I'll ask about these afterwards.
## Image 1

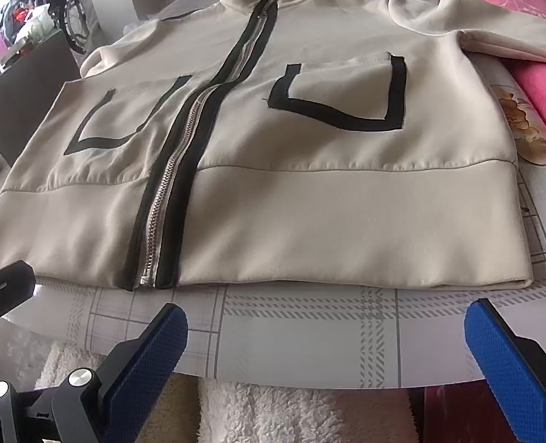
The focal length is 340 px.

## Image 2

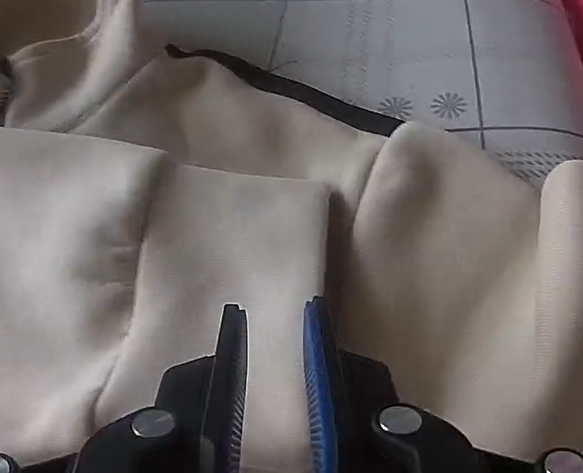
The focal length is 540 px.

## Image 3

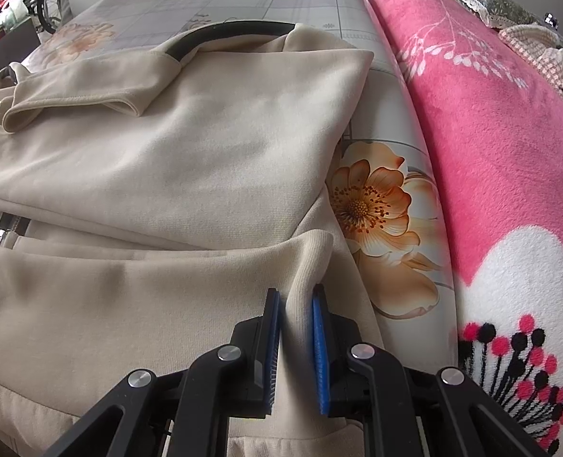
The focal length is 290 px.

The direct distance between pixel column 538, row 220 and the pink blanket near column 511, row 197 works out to 25 mm.
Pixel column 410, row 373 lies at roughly 72 mm from the camera.
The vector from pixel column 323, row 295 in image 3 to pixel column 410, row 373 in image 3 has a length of 45 mm.
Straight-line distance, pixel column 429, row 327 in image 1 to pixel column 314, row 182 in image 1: 122 mm.
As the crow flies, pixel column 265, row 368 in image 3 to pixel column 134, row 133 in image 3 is 174 mm.
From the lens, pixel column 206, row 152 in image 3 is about 162 mm away.
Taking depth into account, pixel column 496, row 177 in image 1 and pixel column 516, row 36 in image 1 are 288 mm apart.
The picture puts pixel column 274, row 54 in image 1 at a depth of 372 mm.
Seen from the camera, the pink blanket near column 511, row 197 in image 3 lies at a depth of 147 mm.
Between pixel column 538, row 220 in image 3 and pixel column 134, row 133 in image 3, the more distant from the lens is pixel column 134, row 133 in image 3.
